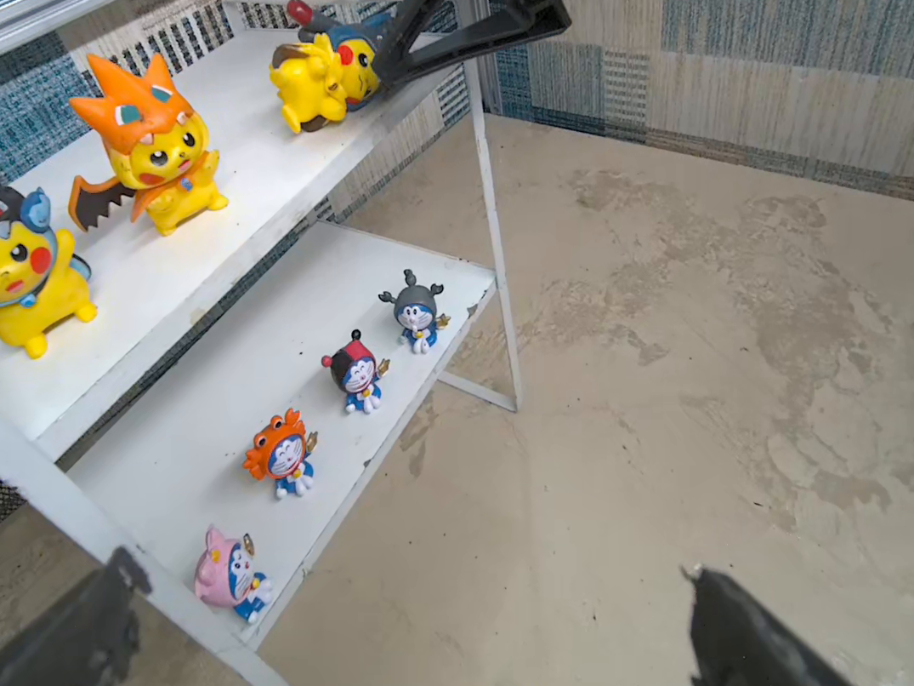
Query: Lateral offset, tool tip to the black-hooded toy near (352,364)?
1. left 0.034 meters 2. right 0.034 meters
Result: 1
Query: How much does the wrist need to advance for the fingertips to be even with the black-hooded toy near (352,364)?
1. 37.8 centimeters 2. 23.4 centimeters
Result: 2
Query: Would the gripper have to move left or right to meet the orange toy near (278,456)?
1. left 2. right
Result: 1
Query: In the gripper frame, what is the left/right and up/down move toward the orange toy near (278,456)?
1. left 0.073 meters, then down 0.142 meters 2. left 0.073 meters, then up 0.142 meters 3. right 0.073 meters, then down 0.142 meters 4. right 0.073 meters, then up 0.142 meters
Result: 1
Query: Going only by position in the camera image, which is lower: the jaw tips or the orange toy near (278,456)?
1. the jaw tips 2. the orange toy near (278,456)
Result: 1
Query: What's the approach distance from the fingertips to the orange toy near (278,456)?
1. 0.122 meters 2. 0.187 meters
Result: 2
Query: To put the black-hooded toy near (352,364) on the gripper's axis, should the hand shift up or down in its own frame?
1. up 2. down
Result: 2
